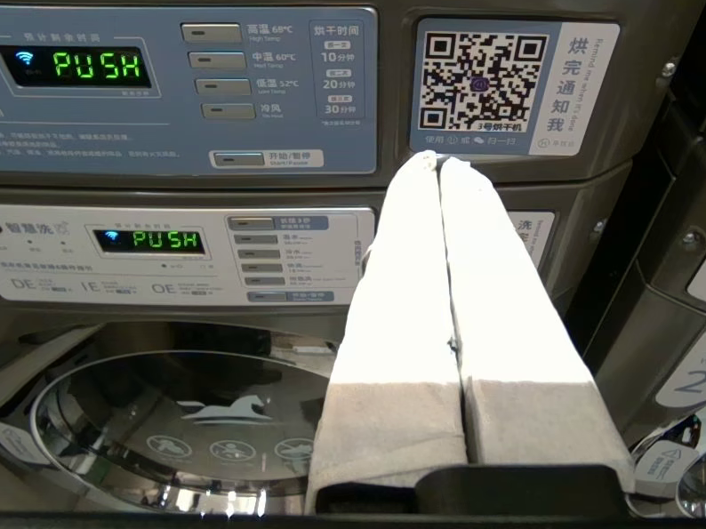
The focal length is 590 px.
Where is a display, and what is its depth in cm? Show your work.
Location: (42, 65)
Edges: (6, 65), (145, 67)
Size in pixels = √((145 - 6)² + (67 - 65)²) = 139 px
Actual size ≈ 7.1 cm
Distance from the camera = focal length · actual size / size in pixels = 590 · 7.1 / 139 = 30.1 cm
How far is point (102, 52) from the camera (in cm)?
28.2
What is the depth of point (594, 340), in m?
0.583
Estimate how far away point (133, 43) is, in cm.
27.9
